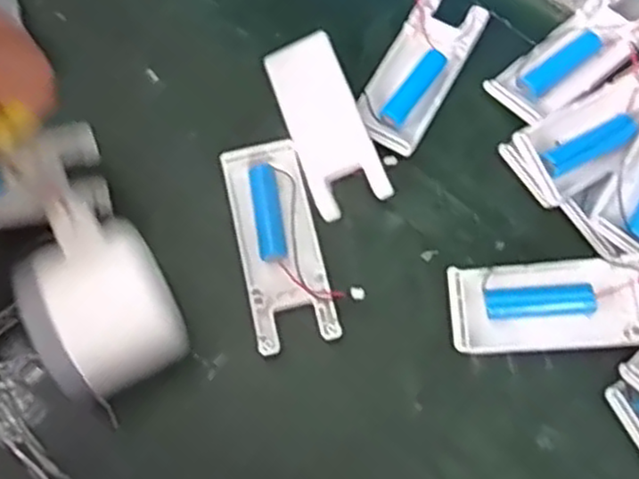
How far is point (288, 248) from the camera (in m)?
0.351
